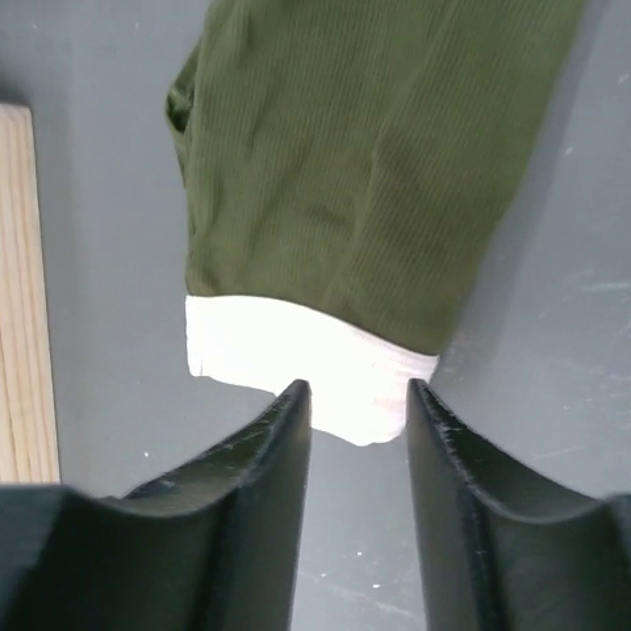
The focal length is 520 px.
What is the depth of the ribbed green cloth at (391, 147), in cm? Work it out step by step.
Physical size ≈ 14.5 cm
Edges: (170, 92), (518, 180)
Size in pixels = √((518 - 170)² + (180 - 92)²) = 359 px
Distance = focal length · physical size / size in pixels = 520 · 14.5 / 359 = 21.0 cm
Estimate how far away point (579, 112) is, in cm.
18.1
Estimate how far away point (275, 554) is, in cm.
8.0
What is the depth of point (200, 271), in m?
0.220
